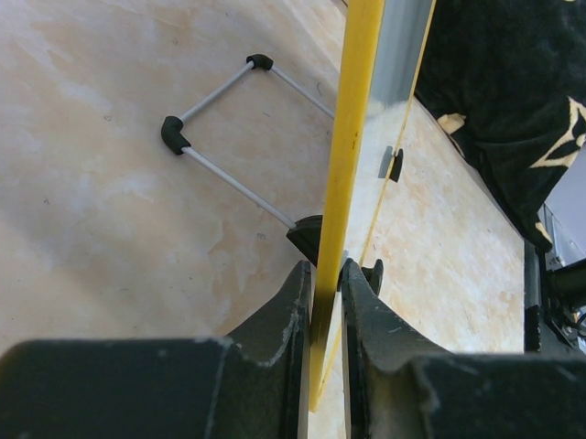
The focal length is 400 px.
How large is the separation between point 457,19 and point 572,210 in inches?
20.60

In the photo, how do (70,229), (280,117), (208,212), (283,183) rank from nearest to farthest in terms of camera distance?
(70,229) → (208,212) → (283,183) → (280,117)

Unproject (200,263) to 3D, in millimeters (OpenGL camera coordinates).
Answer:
(-50, -24, -219)

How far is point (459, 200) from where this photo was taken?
506mm

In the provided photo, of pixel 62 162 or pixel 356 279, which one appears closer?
pixel 356 279

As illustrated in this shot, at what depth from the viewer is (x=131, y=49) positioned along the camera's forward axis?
26.3 centimetres

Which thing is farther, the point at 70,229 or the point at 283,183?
the point at 283,183

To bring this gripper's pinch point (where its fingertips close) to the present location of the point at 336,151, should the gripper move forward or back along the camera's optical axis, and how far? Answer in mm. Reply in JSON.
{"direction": "back", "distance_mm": 58}

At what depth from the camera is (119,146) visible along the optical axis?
22.3 cm

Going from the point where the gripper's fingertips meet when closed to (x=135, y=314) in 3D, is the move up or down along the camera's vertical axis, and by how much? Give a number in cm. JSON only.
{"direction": "down", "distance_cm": 2.4}

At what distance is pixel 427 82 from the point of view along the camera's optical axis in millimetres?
591

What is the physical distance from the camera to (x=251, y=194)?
0.867 ft

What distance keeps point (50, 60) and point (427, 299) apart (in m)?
0.318

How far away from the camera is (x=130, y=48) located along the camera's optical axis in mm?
264

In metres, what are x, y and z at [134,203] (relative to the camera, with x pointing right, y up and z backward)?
(-0.082, 0.008, -0.213)

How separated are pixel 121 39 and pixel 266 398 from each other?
0.275 metres

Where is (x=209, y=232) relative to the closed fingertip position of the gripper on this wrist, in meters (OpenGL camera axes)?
(-0.060, 0.012, -0.083)

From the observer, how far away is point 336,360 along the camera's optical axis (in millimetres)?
247

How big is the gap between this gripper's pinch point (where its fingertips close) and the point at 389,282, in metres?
0.186

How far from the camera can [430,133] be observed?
558mm

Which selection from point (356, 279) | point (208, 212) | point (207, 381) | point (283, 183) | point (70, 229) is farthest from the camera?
point (283, 183)

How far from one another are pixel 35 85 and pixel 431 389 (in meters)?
0.242

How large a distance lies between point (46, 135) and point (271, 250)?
0.134 meters

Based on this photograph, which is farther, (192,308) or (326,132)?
(326,132)

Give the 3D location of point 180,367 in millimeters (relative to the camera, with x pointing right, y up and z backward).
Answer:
(-9, -12, -34)

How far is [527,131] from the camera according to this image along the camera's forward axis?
1.787ft

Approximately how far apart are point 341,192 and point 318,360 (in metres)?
0.068
